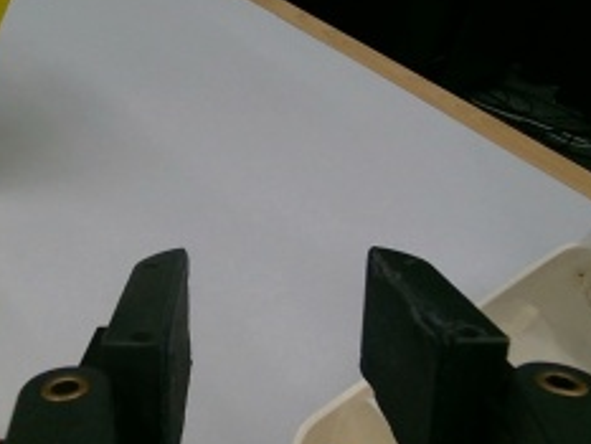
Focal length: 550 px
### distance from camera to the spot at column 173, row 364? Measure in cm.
7.5

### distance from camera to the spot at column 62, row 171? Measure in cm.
35.8

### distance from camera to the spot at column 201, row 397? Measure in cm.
25.6

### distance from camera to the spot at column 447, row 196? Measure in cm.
41.4

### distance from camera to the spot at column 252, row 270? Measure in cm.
32.4

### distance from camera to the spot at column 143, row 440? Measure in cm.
7.2

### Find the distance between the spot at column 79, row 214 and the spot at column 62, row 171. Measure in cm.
4.6

